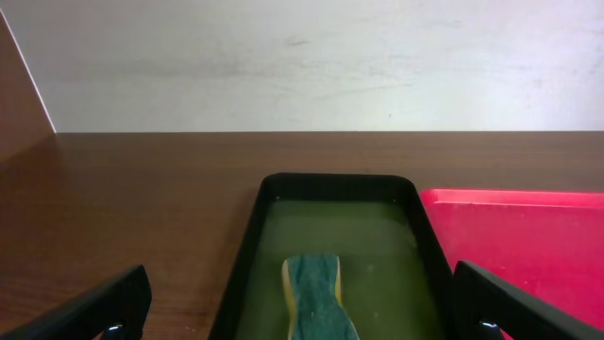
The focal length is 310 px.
Aligning the TCP with the sponge requires a shift to the right.
Aligning the TCP with the red tray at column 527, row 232 requires a shift to the right.
The up/down move of the end effector in its own frame that lines it up with the sponge is 13 centimetres down.
To be level with the red tray, the gripper must still advance 21 centimetres.
